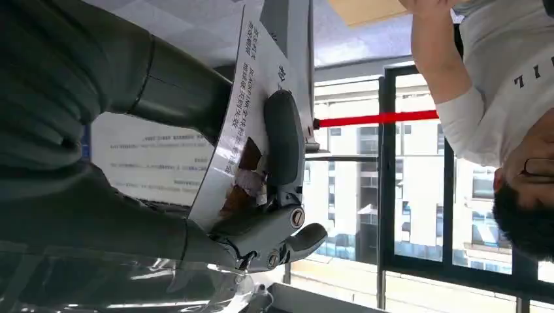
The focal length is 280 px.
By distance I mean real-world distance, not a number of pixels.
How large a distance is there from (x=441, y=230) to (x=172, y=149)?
3.385 meters

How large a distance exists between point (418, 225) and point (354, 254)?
86.9cm

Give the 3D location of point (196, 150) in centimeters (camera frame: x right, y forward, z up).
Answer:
(-100.7, 351.0, 10.4)

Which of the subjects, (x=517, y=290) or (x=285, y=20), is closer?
(x=285, y=20)

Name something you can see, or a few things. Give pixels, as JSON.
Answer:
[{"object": "white printed card", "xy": [242, 110]}]

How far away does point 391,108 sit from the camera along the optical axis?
11.184 ft

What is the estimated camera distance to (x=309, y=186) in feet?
12.586

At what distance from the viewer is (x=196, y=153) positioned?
3505 millimetres

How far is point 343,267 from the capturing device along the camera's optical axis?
368.0cm

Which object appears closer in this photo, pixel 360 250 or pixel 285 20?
pixel 285 20

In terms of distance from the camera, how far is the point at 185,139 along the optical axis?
3.569 m

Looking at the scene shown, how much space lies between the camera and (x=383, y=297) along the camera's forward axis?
344.9 centimetres

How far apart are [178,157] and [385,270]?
9.585 ft

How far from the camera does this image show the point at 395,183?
3386 mm

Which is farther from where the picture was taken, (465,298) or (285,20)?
(465,298)

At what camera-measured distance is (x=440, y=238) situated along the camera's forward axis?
319.3 cm

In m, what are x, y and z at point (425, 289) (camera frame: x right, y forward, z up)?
(1.729, 3.269, -1.528)

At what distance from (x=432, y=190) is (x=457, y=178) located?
0.287 m
